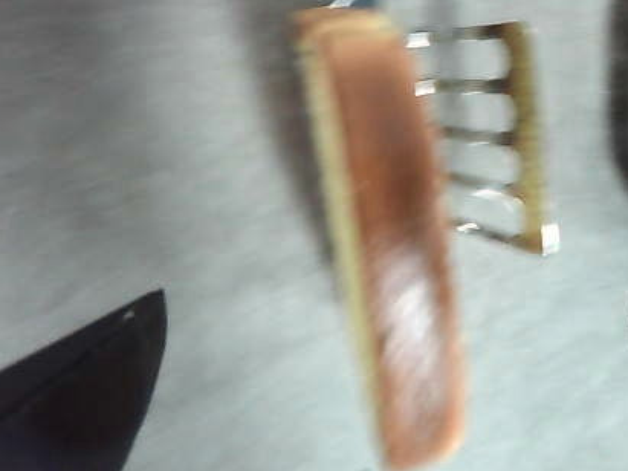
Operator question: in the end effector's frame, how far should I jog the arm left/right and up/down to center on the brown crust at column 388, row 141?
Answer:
Left by 0.004 meters / up by 0.031 meters
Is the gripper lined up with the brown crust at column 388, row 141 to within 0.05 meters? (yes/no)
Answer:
Yes
